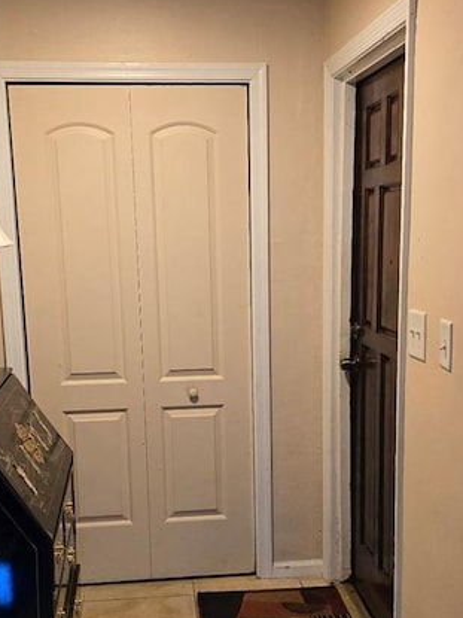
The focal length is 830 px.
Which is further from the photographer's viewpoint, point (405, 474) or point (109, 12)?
point (109, 12)

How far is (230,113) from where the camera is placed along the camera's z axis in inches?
127

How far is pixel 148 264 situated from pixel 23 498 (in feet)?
4.44

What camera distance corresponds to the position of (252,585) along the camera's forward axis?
3.31 metres

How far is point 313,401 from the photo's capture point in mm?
3334

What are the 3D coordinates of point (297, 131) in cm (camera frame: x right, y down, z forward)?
(25, -66, 322)

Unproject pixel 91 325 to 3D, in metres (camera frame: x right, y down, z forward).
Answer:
(-0.54, 0.07, 3.23)

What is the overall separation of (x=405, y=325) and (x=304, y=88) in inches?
50.4

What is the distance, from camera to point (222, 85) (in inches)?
126

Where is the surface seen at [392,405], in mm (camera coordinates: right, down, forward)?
(527, 319, 2709)

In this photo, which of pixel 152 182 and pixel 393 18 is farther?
pixel 152 182

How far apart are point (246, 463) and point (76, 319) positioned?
895 millimetres

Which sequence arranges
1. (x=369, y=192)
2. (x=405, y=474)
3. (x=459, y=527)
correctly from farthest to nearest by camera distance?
(x=369, y=192) → (x=405, y=474) → (x=459, y=527)

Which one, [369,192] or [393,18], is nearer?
[393,18]

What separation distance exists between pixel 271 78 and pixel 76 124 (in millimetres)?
743

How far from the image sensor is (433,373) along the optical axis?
2.07 m

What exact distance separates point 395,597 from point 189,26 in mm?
2123

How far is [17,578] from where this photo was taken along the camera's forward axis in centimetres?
203

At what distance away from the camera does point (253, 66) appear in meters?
3.19

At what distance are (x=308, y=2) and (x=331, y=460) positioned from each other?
5.67 ft

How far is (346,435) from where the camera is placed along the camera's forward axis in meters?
3.23

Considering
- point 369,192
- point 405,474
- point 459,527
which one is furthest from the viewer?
point 369,192

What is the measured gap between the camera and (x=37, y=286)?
318cm
